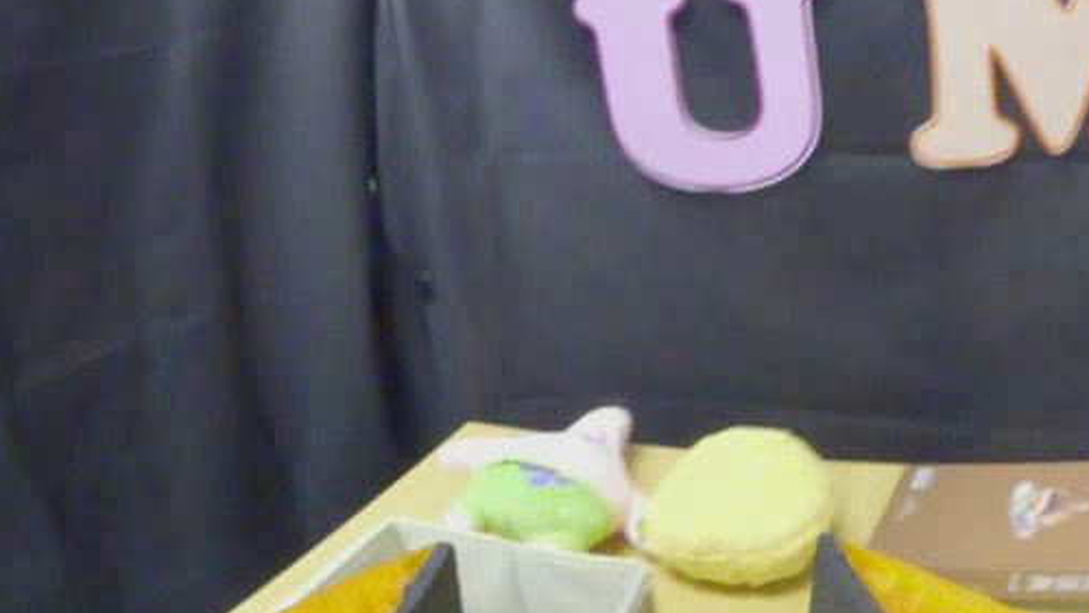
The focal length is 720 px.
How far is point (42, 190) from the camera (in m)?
0.568
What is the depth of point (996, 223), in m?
0.727
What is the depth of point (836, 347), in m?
0.847
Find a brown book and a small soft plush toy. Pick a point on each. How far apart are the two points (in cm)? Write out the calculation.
Brown book: at (1046, 533), depth: about 47.8 cm
Small soft plush toy: at (551, 496), depth: about 58.5 cm
Gap across the image: about 40.4 cm
Depth gap = 58.5 - 47.8 = 10.7 cm
Straight-line distance = sqrt(gap across the image^2 + depth gap^2) = sqrt(40.4^2 + 10.7^2) = 41.8 cm
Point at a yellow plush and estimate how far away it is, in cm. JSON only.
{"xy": [736, 511], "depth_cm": 53.9}
